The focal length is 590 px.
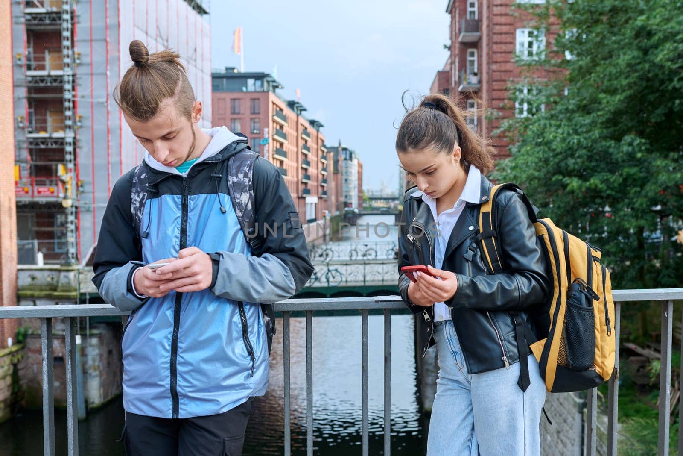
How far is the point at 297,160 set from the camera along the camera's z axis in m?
70.6

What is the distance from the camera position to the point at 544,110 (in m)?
15.2

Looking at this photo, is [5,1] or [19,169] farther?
[19,169]

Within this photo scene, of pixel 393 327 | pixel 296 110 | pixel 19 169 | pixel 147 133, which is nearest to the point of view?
pixel 147 133

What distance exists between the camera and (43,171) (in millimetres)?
29062

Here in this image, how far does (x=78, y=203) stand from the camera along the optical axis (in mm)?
26969

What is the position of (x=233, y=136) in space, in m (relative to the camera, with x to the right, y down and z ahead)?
(-0.36, -0.31, 1.98)

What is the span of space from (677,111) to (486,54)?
47.9ft

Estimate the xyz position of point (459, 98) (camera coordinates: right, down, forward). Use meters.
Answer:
(0.47, -0.52, 2.34)

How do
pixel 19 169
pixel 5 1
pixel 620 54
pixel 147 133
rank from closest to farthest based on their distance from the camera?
pixel 147 133 < pixel 620 54 < pixel 5 1 < pixel 19 169

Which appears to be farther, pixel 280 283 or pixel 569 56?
pixel 569 56

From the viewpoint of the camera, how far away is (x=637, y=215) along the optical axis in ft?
36.7

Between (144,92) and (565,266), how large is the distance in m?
1.47

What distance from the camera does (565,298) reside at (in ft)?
6.52

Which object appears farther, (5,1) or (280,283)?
(5,1)

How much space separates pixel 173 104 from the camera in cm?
179

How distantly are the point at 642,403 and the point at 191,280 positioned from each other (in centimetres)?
1239

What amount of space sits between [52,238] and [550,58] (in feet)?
79.0

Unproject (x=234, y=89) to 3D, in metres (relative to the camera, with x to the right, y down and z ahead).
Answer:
(-10.96, -14.08, 59.88)

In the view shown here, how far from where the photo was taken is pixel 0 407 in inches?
770

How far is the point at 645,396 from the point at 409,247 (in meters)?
12.3

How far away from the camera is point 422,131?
201 centimetres

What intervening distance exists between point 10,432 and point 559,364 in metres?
21.6
